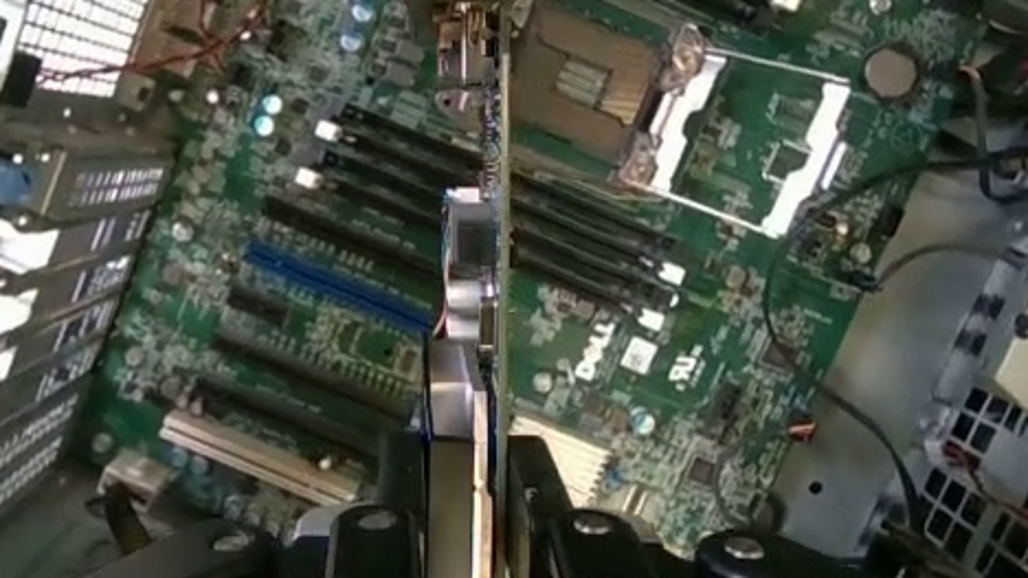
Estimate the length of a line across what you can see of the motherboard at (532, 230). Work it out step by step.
Actual span ~ 29.9 cm
Opposite edges: (158, 70), (830, 358)
Apparent span = sqrt((830 - 158)**2 + (358 - 70)**2) = 731 px
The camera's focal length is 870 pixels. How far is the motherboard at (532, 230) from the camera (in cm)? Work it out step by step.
Depth = focal length * actual span / apparent span = 870 * 29.9 / 731 = 35.6 cm
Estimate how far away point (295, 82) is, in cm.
35.8
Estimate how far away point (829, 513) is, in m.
0.377
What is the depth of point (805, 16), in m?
0.345
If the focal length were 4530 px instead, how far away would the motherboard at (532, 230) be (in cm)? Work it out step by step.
Depth = focal length * actual span / apparent span = 4530 * 29.9 / 731 = 185.3 cm
